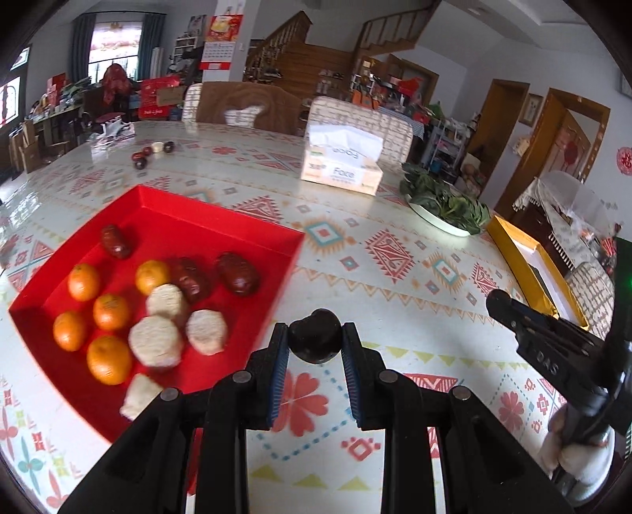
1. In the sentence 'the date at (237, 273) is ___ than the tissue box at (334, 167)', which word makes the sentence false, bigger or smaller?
bigger
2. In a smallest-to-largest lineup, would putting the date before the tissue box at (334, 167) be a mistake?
no
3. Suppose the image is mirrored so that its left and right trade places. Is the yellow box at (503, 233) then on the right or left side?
left
